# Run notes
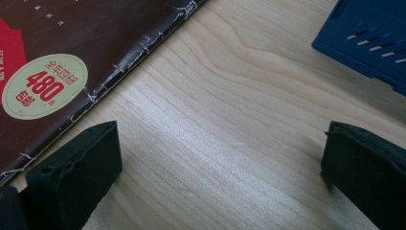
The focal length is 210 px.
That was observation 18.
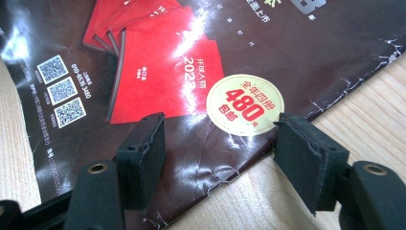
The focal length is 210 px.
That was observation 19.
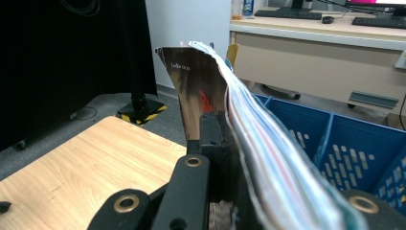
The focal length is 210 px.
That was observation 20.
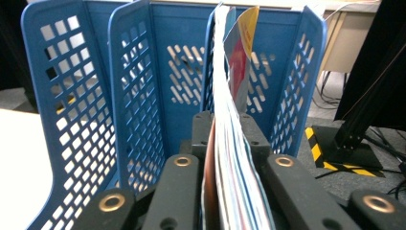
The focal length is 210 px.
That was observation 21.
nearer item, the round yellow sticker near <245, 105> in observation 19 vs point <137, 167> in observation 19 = point <137, 167> in observation 19
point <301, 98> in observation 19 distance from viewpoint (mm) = 124
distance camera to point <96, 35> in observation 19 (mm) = 160
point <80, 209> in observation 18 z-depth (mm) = 62
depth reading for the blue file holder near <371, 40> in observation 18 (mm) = 105
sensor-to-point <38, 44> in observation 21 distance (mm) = 196
